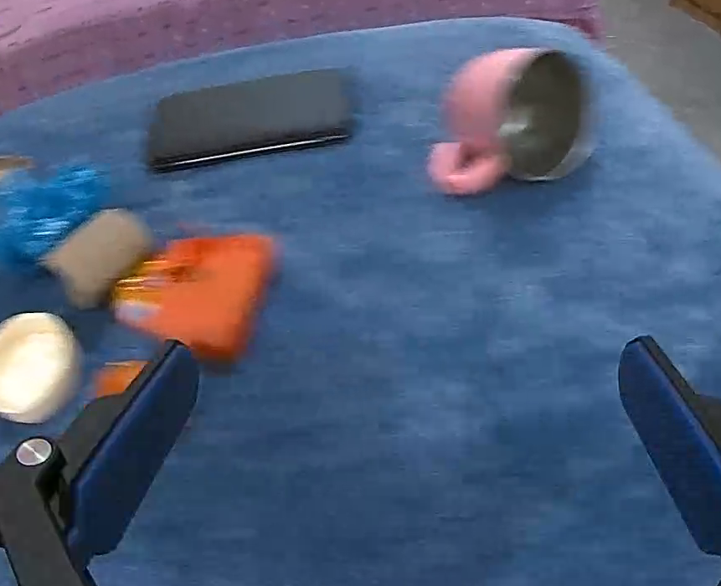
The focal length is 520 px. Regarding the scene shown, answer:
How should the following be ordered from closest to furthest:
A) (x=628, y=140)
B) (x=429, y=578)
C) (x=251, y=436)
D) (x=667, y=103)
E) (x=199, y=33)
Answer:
(x=429, y=578), (x=251, y=436), (x=628, y=140), (x=199, y=33), (x=667, y=103)

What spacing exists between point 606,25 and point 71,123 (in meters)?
1.909

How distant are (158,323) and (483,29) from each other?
37.0 cm

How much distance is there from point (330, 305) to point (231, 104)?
194 millimetres

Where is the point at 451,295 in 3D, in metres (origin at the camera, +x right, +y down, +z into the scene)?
(0.044, 0.002, 0.252)

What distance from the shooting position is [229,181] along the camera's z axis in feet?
1.073

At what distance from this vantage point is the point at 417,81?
0.376m

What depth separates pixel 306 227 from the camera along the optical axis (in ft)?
0.962

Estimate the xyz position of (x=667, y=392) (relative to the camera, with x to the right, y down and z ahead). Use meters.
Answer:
(0.057, 0.021, 0.085)

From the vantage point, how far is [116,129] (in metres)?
0.374

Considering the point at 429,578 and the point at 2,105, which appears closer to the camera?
the point at 429,578

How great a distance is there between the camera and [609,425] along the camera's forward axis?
19.6 centimetres

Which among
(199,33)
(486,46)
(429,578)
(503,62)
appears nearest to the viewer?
(429,578)

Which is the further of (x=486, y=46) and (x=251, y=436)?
(x=486, y=46)

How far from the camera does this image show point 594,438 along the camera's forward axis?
194mm

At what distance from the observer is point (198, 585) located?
0.173 m

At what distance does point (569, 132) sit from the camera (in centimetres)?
29.5

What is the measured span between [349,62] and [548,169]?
0.662 feet

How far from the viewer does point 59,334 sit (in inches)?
9.43

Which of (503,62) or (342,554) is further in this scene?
(503,62)

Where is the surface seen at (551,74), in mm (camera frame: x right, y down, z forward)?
(114, -129, 275)

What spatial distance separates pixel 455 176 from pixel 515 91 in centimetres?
7.3

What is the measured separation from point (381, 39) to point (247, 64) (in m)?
0.121
